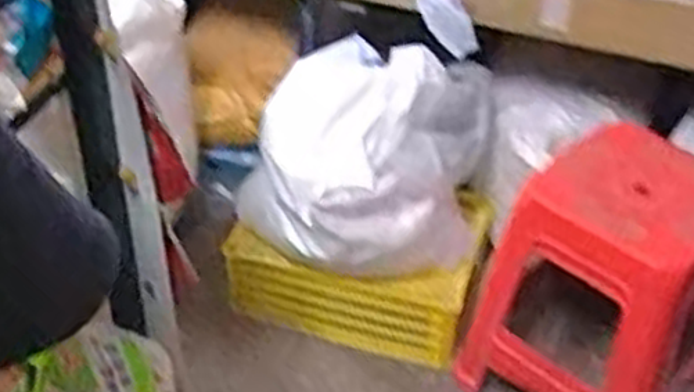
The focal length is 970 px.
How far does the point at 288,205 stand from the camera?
154.6cm

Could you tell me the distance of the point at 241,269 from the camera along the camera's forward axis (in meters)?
1.715

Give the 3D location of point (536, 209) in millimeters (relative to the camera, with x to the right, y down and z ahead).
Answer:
(274, 20, 1446)

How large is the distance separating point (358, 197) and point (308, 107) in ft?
1.185

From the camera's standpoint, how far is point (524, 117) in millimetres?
1680

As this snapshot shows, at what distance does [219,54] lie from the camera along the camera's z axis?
1.853 metres

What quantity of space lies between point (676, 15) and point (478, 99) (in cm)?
36.4

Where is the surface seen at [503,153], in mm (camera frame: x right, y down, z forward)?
(265, -73, 1690)

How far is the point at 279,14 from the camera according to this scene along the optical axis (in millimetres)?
1756

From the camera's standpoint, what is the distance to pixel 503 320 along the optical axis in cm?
154.8

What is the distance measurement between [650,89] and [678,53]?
114 mm

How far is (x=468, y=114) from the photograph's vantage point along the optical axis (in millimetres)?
1692

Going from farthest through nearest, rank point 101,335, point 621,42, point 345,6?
1. point 345,6
2. point 621,42
3. point 101,335

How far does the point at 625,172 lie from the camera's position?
1.399 m

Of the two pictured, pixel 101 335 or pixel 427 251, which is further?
pixel 427 251

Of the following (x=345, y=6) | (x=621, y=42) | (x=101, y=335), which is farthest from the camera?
(x=345, y=6)

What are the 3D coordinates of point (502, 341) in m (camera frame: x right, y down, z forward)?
(0.241, 0.227, 1.555)

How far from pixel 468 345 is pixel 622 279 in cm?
30.9

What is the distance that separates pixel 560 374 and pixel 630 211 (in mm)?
291

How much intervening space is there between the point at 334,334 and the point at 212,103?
1.722 feet

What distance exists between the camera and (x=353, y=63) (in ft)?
5.554

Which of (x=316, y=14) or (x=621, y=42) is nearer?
(x=621, y=42)

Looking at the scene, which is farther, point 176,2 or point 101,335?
point 176,2
